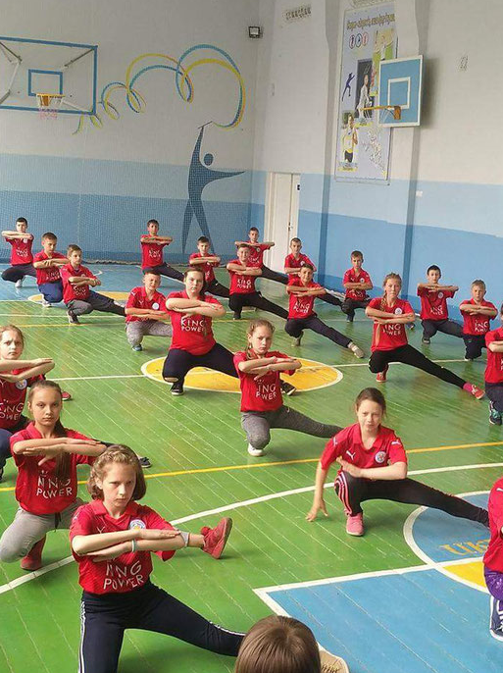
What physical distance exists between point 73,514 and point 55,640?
0.93 m

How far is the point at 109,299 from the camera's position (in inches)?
559

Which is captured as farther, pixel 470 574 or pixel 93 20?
pixel 93 20

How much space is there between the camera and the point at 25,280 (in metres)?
18.2

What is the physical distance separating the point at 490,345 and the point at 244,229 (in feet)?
48.6

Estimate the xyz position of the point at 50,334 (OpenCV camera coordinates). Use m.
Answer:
(-2.73, -0.03, 12.93)

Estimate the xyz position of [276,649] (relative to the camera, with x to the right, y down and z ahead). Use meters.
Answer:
(0.05, 0.65, 1.91)

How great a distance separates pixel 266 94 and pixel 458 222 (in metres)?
8.49

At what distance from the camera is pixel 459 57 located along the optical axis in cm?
1547

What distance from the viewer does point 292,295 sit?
12.6m

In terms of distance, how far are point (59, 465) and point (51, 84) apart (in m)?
16.8

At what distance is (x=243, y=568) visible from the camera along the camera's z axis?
5.65 meters

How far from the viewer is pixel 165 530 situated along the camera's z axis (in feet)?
14.1

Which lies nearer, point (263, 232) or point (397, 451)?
point (397, 451)

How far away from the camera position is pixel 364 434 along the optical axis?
616 centimetres

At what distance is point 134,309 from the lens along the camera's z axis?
11.7 m

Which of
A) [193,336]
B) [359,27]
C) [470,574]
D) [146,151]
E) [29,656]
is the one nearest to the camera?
[29,656]

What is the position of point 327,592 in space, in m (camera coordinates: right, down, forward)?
(0.45, 1.48, 5.34)

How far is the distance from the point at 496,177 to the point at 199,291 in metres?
6.63

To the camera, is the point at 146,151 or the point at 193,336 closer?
the point at 193,336

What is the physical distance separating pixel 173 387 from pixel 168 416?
960 millimetres

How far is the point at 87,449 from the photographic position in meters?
5.30

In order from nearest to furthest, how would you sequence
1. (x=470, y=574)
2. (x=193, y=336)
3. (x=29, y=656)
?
(x=29, y=656)
(x=470, y=574)
(x=193, y=336)
